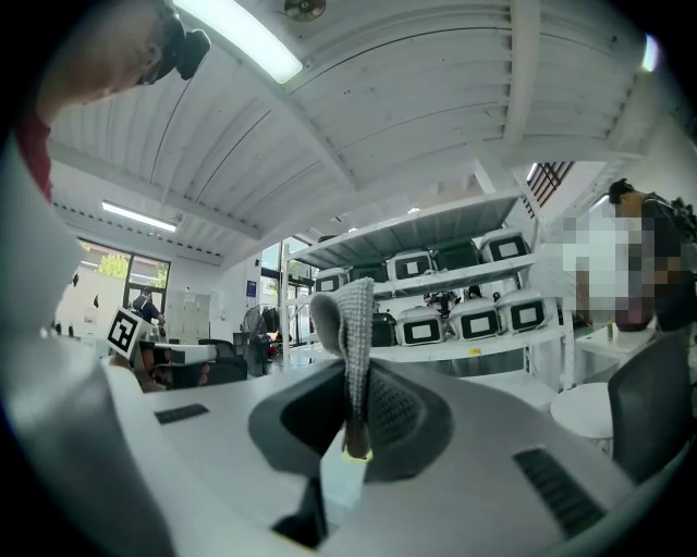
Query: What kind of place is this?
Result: It is a bright indoor workspace with a white ridged ceiling and shelving.
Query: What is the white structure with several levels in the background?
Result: It is a shelving unit.
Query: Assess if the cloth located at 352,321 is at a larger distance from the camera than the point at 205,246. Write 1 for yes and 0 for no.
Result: 0
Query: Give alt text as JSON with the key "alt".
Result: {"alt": "Fisheye view of a gripper holding a grey textured cloth in a workspace with people nearby"}
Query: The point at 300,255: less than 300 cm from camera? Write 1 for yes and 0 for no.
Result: 1
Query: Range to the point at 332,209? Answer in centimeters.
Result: 206
